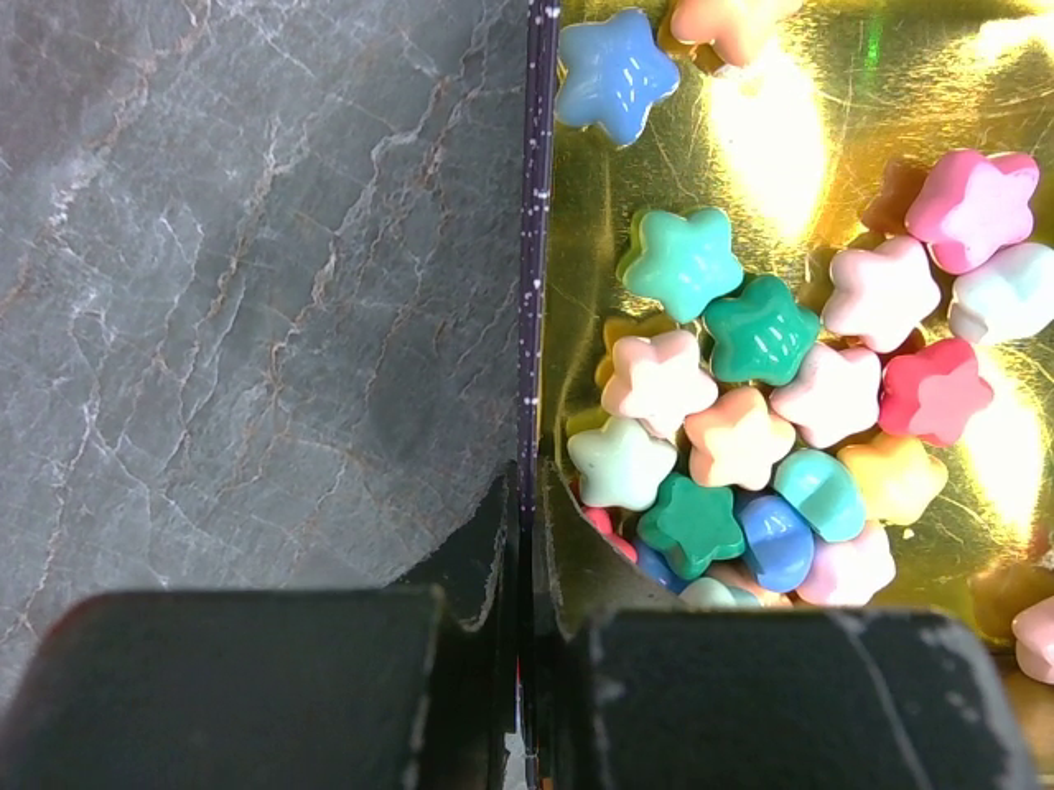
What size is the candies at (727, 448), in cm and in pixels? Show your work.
True size ~ 2.2 cm
Opposite edges: (696, 480), (768, 408)
Apparent size = sqrt((768 - 696)**2 + (480 - 408)**2) = 102 px
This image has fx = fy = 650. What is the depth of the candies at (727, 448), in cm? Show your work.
Distance from the camera = focal length * true size / apparent size = 650 * 2.2 / 102 = 14.0 cm
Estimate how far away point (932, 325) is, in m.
0.140
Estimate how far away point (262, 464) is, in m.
0.167
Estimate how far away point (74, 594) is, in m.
0.173
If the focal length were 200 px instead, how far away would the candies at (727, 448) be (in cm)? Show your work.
Distance from the camera = focal length * true size / apparent size = 200 * 2.2 / 102 = 4.3 cm
